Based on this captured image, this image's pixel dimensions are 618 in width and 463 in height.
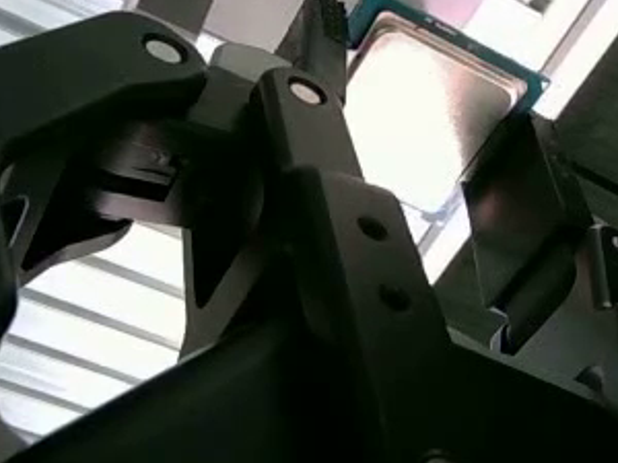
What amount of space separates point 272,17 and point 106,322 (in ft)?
0.723

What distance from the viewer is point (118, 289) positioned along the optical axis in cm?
47.6

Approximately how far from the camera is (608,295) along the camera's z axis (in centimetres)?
10.9

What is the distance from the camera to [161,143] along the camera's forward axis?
11.0cm

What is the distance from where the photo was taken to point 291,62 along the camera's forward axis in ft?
0.461

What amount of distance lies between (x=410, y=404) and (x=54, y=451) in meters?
0.030

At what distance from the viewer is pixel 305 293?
8.7 centimetres

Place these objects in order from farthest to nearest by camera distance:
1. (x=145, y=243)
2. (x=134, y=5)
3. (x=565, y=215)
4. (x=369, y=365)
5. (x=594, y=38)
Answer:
(x=145, y=243)
(x=594, y=38)
(x=134, y=5)
(x=565, y=215)
(x=369, y=365)

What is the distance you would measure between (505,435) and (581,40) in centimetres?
32.3

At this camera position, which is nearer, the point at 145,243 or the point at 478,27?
the point at 478,27

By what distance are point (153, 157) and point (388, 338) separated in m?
0.048

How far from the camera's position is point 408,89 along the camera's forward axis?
156 millimetres

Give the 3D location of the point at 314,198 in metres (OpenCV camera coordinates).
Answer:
(0.001, -0.004, 0.092)

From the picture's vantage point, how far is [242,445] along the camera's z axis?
0.072 meters

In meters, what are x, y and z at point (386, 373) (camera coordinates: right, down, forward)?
(0.007, 0.013, 0.075)

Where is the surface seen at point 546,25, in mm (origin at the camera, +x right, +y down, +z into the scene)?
(111, -96, 366)

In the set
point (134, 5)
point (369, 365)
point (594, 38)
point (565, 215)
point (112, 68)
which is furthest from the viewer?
point (594, 38)

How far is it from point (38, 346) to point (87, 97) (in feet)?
1.442

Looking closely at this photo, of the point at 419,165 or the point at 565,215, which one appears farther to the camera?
the point at 419,165

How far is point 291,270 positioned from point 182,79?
0.033 m

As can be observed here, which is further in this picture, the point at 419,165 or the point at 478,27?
the point at 478,27

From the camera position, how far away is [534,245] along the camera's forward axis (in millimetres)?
136

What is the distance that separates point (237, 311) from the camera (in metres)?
0.104
